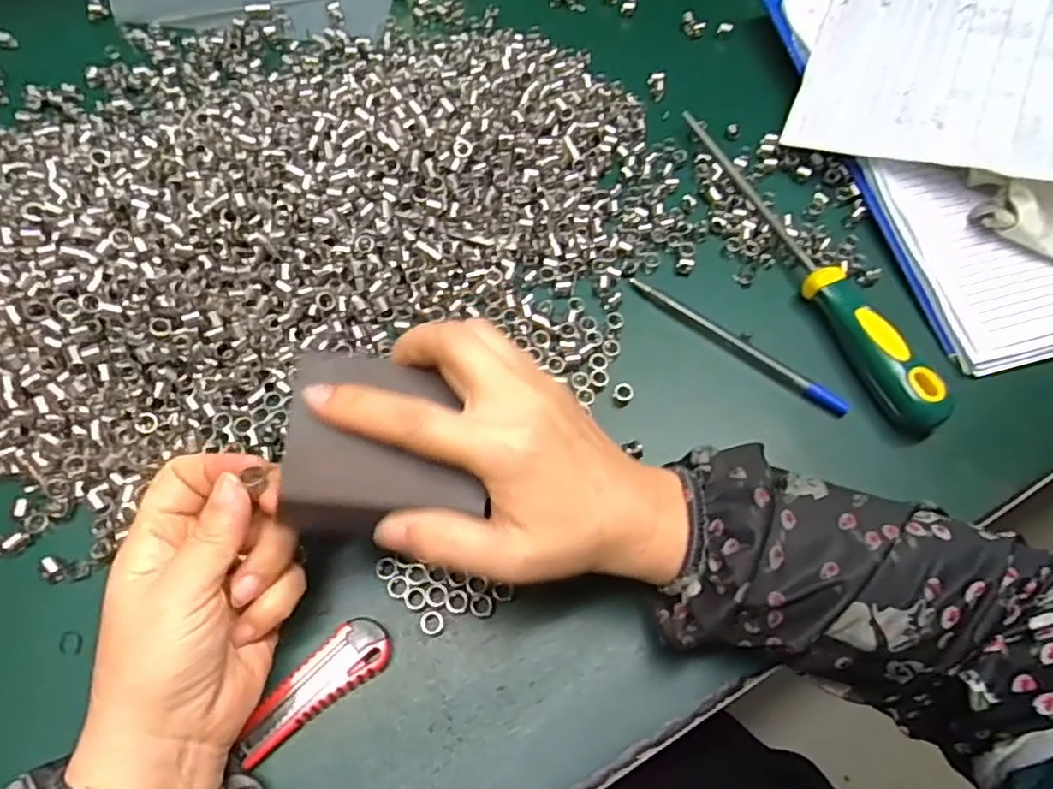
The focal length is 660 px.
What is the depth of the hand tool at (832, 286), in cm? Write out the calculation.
Edge pixels: (684, 120), (950, 417)
Actual size across the view: about 23.7 cm
Size in the image = sqrt((950 - 684)^2 + (417 - 120)^2) = 399 px
Depth = focal length * actual size / size in the image = 660 * 23.7 / 399 = 39.2 cm
